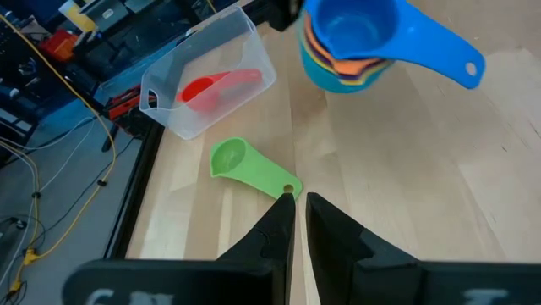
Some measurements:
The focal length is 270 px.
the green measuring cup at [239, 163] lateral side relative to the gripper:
Left
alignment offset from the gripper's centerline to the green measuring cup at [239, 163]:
5 cm left; 6 cm down
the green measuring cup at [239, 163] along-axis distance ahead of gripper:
18 cm
